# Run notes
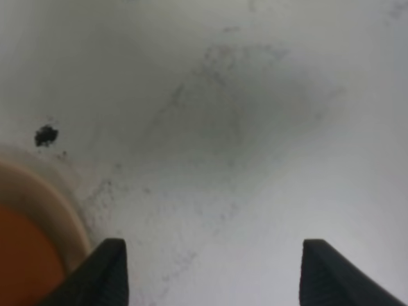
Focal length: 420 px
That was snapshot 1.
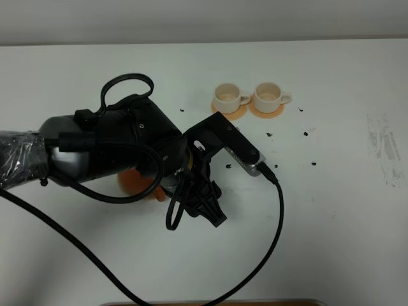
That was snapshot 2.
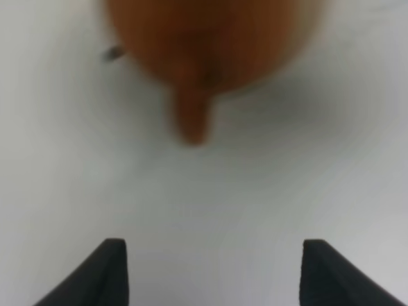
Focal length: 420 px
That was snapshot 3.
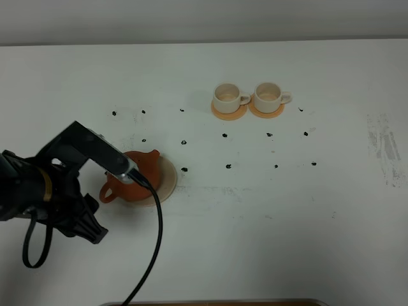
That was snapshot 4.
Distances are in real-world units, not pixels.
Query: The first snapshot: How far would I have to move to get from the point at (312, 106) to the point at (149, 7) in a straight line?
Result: 3.6 in
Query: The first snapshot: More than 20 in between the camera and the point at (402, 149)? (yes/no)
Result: No
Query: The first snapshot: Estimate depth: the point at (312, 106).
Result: 8.0 in
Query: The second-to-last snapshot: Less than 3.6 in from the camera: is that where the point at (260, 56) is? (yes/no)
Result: No
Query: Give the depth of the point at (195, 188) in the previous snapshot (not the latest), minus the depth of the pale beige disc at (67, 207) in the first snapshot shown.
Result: 1.4 in
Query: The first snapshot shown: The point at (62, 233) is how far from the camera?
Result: 8.5 in
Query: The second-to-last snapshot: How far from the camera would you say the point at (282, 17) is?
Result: 9.0 in
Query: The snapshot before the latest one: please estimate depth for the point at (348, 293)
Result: 3.5 in
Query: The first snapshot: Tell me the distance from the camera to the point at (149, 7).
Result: 8.0 in
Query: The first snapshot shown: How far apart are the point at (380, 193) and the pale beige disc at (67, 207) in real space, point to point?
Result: 6.0 in
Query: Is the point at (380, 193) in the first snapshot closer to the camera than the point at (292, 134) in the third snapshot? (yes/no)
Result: Yes
